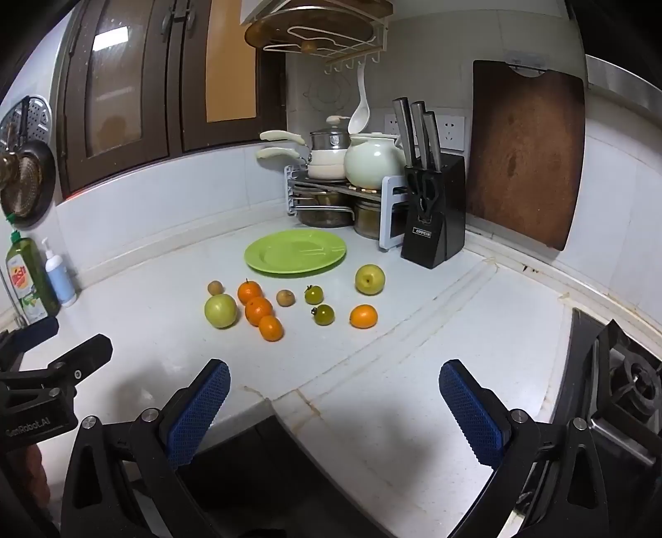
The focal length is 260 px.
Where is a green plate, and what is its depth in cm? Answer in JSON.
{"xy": [290, 251], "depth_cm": 56.5}
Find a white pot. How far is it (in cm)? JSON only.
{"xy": [373, 157], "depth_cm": 49.0}
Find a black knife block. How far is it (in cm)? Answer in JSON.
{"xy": [433, 240], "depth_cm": 47.3}
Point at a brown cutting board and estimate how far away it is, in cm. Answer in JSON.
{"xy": [527, 128], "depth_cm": 33.3}
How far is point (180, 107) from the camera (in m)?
0.507
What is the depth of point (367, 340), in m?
0.332
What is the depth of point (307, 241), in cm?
61.3
